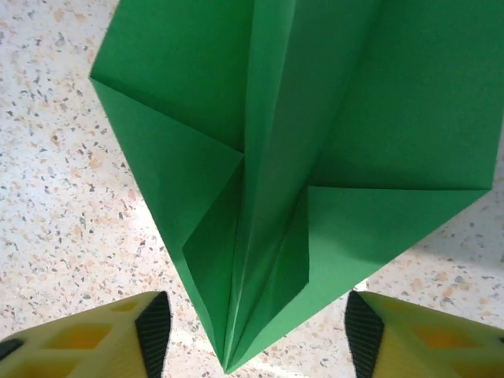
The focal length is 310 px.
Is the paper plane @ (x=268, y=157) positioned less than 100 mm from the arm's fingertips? yes
